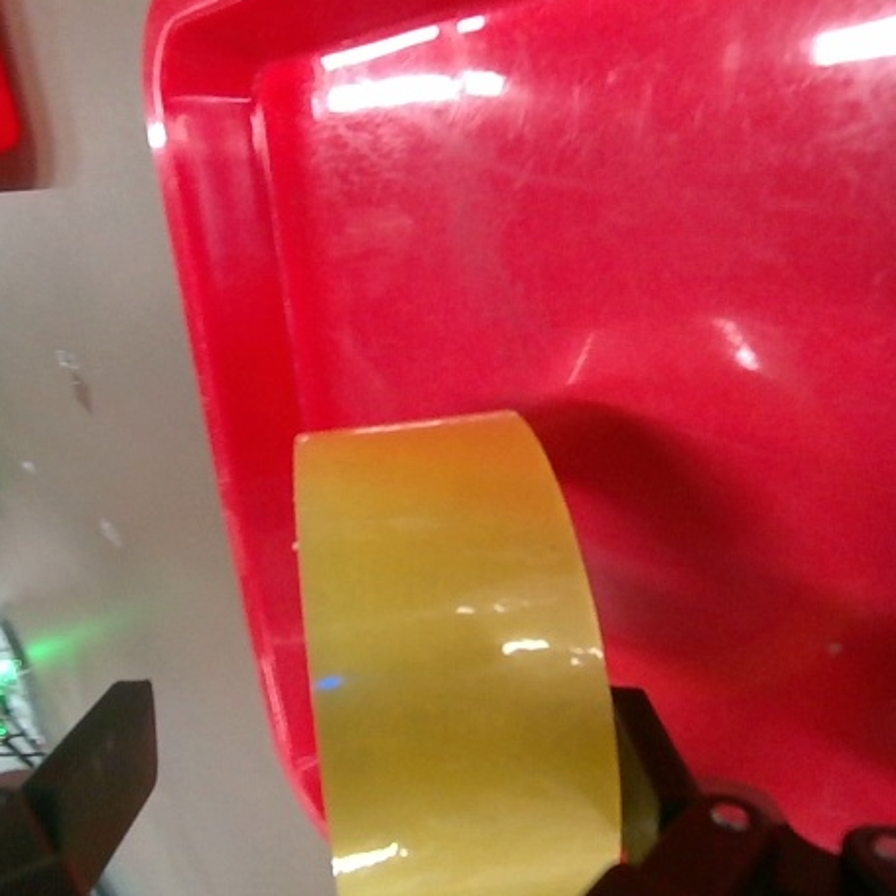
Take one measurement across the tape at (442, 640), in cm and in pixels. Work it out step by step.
True span ≈ 4.8 cm
Edges: (311, 679), (601, 646)
Span in pixels = √((601 − 311)² + (679 − 646)²) = 292 px
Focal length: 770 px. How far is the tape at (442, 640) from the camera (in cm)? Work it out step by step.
Depth = focal length × true span / span in pixels = 770 × 4.8 / 292 = 12.7 cm
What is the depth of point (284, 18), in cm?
20.2
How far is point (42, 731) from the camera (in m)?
1.159
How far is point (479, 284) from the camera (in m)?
0.203
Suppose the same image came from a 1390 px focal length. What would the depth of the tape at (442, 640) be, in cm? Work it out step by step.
Depth = focal length × true span / span in pixels = 1390 × 4.8 / 292 = 22.8 cm
